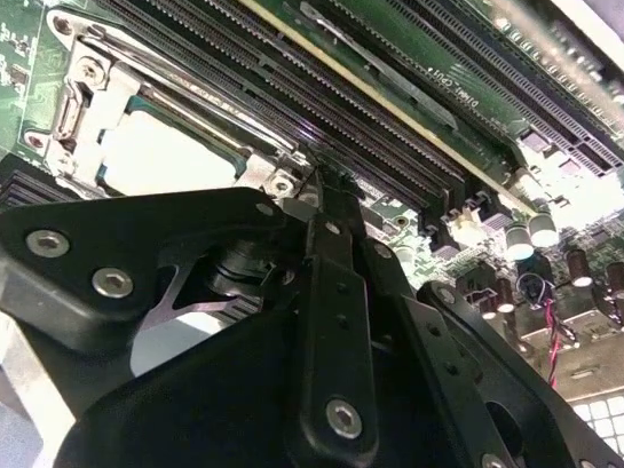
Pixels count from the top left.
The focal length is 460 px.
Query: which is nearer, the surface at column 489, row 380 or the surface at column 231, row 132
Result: The surface at column 489, row 380, I think.
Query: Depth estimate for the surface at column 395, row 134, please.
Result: Close to 0.136 metres.
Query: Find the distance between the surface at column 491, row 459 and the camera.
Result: That's 0.067 metres.
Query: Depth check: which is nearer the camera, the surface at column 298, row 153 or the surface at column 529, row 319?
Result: the surface at column 298, row 153
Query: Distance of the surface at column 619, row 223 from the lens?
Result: I'd estimate 0.151 metres.
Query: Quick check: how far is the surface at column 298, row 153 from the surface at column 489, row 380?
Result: Straight line: 0.087 metres.
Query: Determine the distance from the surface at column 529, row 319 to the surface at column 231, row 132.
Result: Looks like 0.135 metres.
